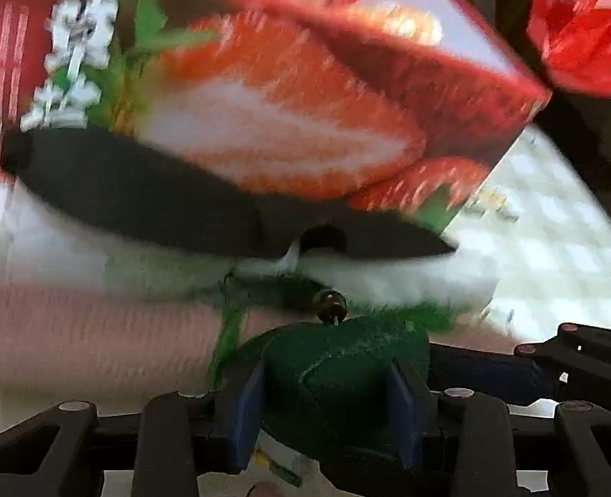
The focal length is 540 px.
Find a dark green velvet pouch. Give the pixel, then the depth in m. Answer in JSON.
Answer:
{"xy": [334, 390], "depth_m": 0.138}

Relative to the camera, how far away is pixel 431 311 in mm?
262

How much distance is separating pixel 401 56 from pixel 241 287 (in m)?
0.129

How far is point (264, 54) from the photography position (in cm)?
21.9

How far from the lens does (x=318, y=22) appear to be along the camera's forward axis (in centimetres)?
21.2

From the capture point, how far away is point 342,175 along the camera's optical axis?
0.287 m

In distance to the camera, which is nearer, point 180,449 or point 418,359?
point 180,449

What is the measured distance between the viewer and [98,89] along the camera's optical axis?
212mm

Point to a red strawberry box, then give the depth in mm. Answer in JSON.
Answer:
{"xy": [226, 42], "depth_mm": 210}

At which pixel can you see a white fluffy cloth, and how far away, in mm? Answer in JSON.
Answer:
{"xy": [58, 253], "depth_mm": 197}

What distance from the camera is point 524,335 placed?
0.331 metres

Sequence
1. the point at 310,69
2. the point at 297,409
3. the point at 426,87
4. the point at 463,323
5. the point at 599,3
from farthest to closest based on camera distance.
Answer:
the point at 599,3, the point at 463,323, the point at 426,87, the point at 310,69, the point at 297,409

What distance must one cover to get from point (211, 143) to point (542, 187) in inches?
14.50

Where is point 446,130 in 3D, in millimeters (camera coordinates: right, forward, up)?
(75, 277, 63)

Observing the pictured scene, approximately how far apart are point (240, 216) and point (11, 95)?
0.115 metres

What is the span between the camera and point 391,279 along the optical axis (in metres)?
0.257

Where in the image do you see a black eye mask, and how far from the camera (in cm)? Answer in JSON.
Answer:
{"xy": [189, 193], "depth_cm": 19.9}

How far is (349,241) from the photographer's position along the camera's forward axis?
0.233m

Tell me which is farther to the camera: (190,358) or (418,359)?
(190,358)

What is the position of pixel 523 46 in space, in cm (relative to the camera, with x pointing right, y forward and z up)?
(38.8, 86.4, 36.2)

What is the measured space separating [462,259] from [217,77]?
148 millimetres
